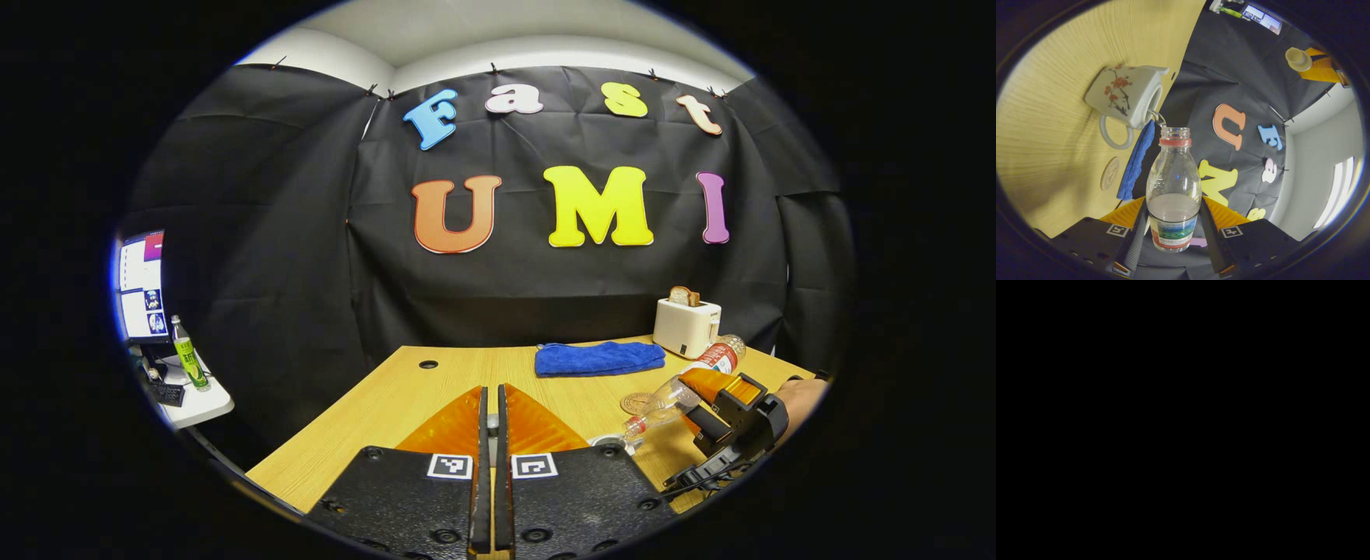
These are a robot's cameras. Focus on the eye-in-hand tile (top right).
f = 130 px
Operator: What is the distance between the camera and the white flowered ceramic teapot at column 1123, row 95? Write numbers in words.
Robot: sixty-nine millimetres
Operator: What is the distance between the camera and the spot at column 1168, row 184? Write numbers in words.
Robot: one hundred seven millimetres
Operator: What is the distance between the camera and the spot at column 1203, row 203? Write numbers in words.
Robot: one hundred nineteen millimetres
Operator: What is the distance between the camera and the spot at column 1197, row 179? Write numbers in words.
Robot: one hundred seventeen millimetres
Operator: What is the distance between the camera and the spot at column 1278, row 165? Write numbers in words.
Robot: one thousand forty-four millimetres
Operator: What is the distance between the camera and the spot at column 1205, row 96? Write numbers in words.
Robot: eight hundred eighty-nine millimetres
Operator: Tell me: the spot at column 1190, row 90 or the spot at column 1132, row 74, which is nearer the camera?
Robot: the spot at column 1132, row 74
